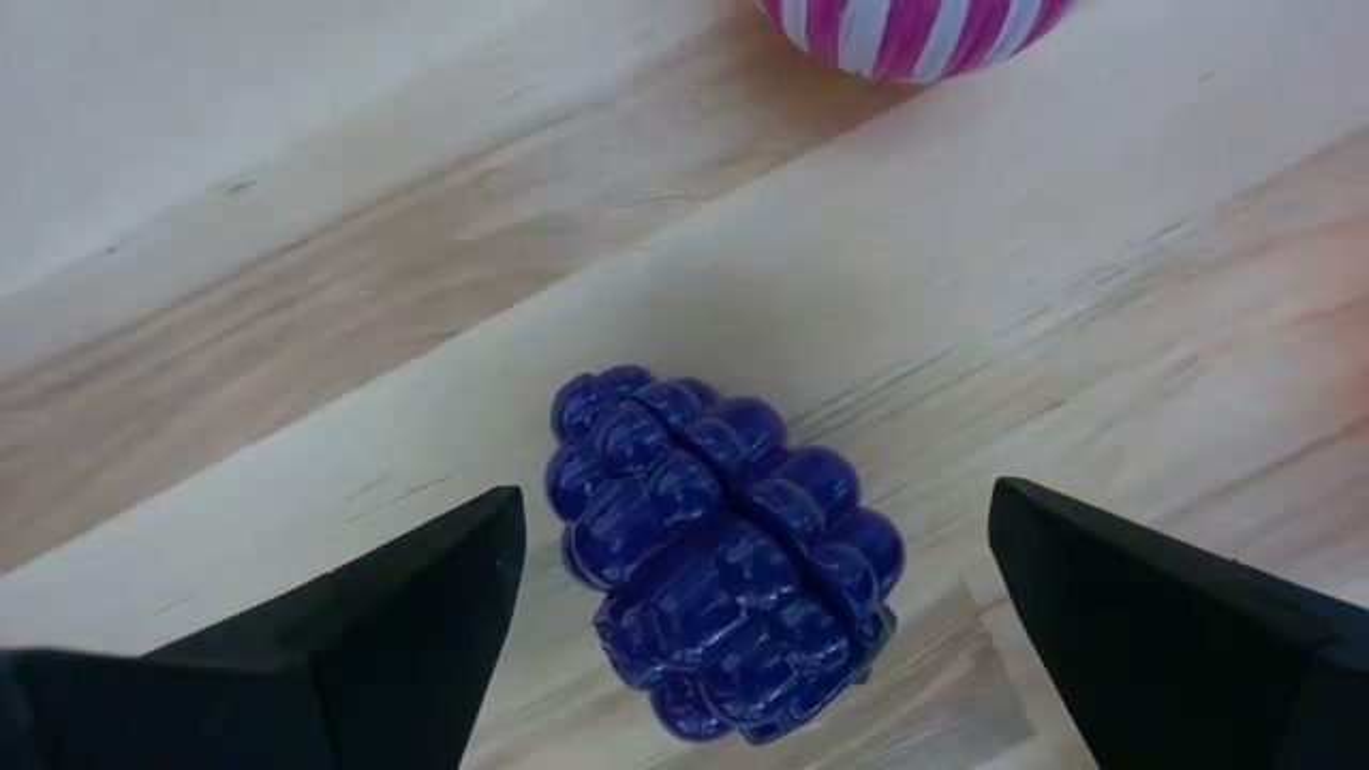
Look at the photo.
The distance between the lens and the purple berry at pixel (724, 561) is 9.6 cm.
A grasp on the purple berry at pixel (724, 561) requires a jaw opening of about 4.4 cm.
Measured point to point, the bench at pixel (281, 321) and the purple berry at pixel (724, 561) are 9.5 cm apart.
